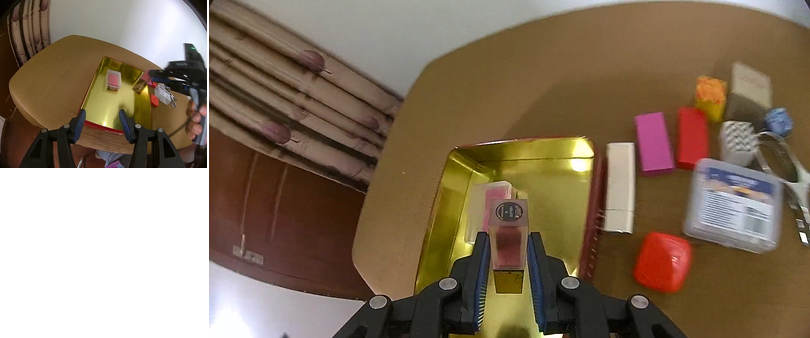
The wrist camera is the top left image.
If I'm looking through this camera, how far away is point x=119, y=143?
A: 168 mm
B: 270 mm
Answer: A
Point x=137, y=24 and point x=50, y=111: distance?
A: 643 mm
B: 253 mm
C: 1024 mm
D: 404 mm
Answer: A
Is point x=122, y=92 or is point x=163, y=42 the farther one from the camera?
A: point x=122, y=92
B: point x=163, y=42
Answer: B
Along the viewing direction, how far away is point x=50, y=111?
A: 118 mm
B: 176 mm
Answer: B
